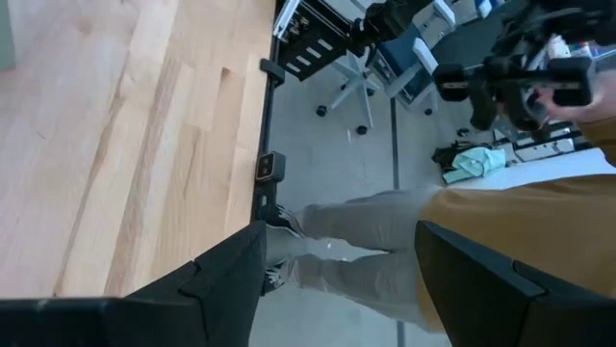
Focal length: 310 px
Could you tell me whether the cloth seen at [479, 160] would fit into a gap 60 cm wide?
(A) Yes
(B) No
(A)
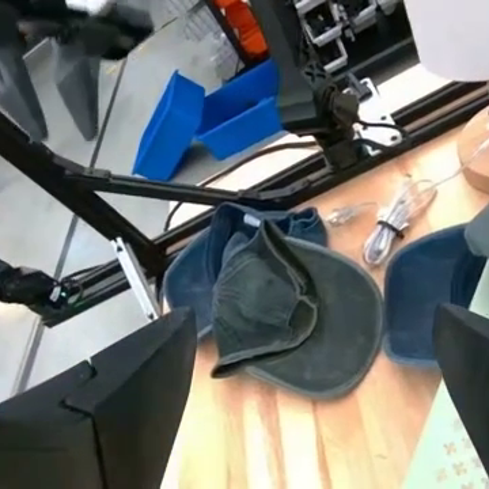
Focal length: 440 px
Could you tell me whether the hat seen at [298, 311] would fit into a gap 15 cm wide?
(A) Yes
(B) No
(B)
